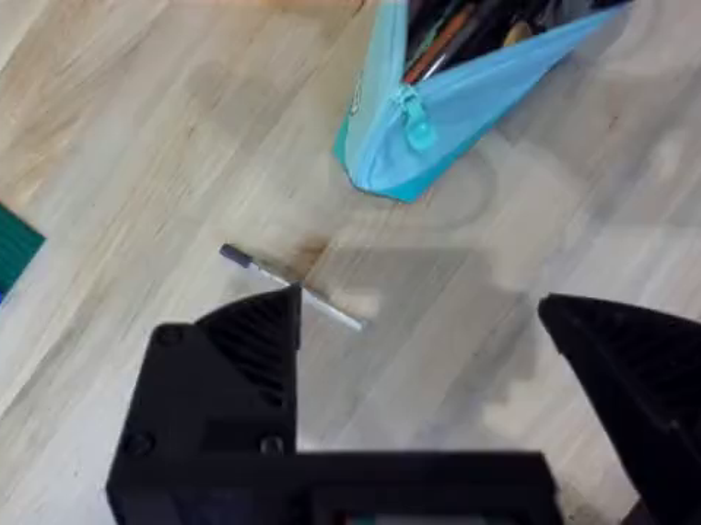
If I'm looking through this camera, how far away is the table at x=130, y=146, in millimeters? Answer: About 427 mm.
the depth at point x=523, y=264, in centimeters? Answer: About 41.5 cm.
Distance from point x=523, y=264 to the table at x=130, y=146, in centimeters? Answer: About 32.6 cm.
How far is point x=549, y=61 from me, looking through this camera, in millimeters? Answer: About 372 mm.
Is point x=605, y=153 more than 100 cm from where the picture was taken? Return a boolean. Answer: False
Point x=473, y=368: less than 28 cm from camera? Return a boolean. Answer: False
